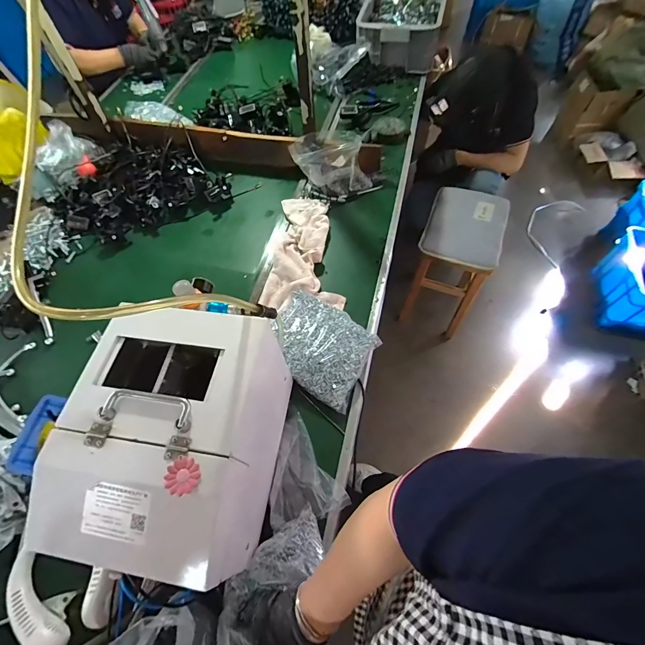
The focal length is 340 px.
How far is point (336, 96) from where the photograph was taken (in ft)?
3.923

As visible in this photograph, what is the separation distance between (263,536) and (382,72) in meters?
1.522

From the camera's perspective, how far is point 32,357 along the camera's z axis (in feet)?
2.465

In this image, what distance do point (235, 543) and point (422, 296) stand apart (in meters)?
1.102

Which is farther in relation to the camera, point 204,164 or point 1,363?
point 204,164

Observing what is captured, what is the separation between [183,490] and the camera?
36.9 cm

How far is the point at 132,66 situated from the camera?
130.7cm

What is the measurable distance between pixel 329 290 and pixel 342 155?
1.324 ft

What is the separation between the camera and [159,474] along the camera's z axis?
0.378 m

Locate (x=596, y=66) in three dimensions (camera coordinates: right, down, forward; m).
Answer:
(1.558, -1.458, 1.907)

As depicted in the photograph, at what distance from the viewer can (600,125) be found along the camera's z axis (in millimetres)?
2070

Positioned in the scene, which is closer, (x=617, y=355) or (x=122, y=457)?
(x=122, y=457)

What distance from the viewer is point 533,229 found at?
1859 millimetres

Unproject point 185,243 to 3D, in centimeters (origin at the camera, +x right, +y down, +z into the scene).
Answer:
(-37.1, -21.4, 90.8)

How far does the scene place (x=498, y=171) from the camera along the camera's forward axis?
1.368 meters

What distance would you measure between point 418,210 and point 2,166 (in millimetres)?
1704

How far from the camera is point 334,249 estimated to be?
86.5 cm

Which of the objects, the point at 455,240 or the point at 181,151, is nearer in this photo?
the point at 181,151

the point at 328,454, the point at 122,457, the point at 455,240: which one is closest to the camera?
the point at 122,457

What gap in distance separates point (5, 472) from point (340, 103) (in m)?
1.366

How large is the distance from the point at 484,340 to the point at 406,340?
1.202 ft

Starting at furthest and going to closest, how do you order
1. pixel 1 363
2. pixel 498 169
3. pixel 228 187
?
1. pixel 498 169
2. pixel 228 187
3. pixel 1 363

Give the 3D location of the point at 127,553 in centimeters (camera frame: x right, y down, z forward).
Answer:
(-21.6, 25.6, 37.2)
